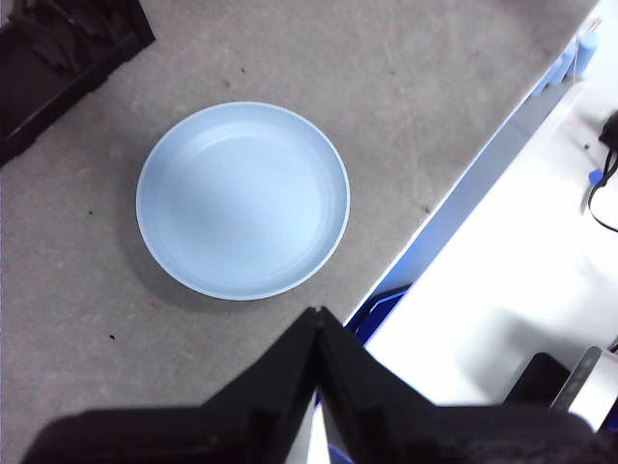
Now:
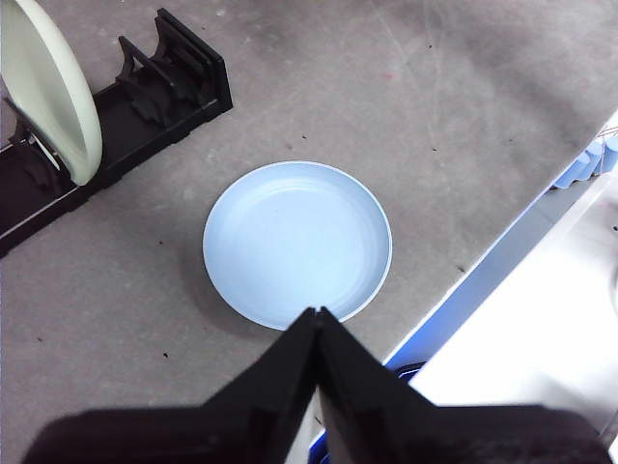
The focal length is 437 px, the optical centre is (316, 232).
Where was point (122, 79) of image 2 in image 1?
[15, 17]
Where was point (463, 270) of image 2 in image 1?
[427, 210]
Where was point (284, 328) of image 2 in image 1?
[238, 296]
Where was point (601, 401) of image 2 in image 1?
[573, 335]
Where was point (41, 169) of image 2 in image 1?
out of view
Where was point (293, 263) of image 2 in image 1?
[242, 222]
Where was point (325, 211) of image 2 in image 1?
[274, 158]
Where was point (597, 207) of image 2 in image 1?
[567, 124]
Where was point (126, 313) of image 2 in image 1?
[62, 296]
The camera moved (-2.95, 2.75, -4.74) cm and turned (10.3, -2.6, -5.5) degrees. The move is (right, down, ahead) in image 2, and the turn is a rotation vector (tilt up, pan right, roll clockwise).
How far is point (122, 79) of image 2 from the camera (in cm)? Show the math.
Match in image 1: (15, 17)
Lens distortion: small
With the camera's turn undone = (15, 17) rotated by (-10.3, 2.6, 5.5) degrees = (79, 88)
Disparity in x = 79 - 122 = -43 px
Pixels from centre = 79 - 316 = -237 px
Depth = (focal length * move right - pixels from centre * move ahead) / disparity = (437 * (-2.95) - (-237) * (-4.74)) / (-43) = (-1289.15 - 1123.38) / (-43) = -2412.53 / (-43) = 56.1 cm
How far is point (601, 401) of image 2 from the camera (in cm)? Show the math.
Match in image 1: (573, 335)
Lens distortion: small
With the camera's turn undone = (573, 335) rotated by (-10.3, 2.6, 5.5) degrees = (603, 455)
Disparity in y = 455 - 401 = 54 px
Pixels from centre = 455 - 232 = 223 px
Depth = (focal length * move down - pixels from centre * move ahead) / disparity = (437 * 2.75 - 223 * (-4.74)) / 54 = (1201.75 - (-1057.02)) / 54 = 2258.77 / 54 = 41.8 cm
